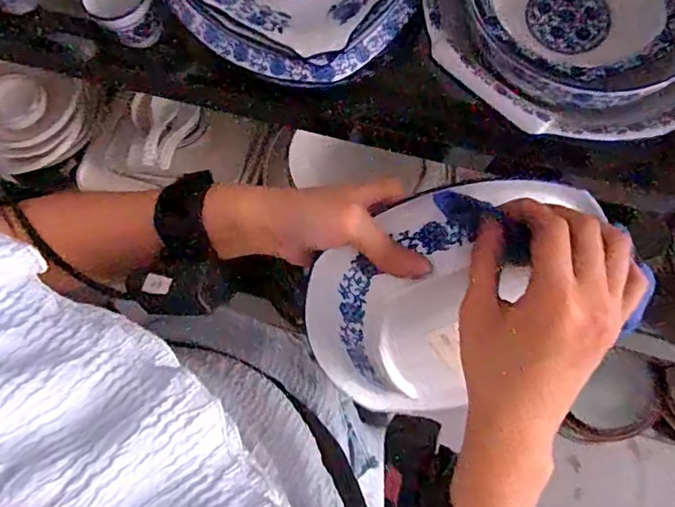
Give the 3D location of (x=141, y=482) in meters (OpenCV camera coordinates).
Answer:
(-0.081, 0.093, 0.223)

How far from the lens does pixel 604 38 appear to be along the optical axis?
1.626 feet

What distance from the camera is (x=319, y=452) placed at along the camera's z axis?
41.5 centimetres

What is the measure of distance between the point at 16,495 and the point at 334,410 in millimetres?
294

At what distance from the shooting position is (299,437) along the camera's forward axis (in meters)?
0.398

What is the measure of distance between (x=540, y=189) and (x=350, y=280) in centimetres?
12.6

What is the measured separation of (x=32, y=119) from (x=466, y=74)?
75.1 cm

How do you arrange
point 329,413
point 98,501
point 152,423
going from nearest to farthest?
point 98,501
point 152,423
point 329,413

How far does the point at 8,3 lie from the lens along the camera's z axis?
59.3cm

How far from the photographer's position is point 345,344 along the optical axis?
1.204 feet

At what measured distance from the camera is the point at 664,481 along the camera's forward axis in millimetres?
1985

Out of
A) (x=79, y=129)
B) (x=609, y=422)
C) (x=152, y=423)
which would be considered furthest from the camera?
(x=609, y=422)

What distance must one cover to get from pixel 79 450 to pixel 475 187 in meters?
0.234

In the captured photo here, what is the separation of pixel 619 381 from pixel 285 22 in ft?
3.658

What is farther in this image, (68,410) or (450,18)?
(450,18)

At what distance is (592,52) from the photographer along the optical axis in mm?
496

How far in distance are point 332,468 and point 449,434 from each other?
126mm

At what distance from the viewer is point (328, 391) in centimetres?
46.1

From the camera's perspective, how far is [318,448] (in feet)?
1.368

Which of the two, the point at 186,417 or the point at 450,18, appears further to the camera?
the point at 450,18

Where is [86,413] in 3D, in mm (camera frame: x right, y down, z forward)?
(-106, 67, 227)

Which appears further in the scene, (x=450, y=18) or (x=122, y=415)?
(x=450, y=18)

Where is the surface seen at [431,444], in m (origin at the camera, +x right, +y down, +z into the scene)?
(0.059, 0.119, 0.336)
